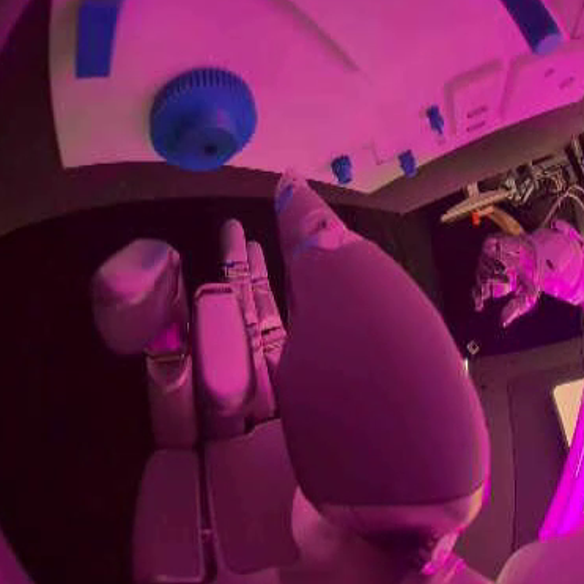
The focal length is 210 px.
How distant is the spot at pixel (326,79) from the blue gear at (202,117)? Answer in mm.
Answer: 74
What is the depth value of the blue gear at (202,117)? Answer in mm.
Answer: 86
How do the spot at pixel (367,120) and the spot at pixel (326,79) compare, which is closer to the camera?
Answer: spot at pixel (326,79)
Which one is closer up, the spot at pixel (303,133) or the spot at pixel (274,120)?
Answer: spot at pixel (274,120)
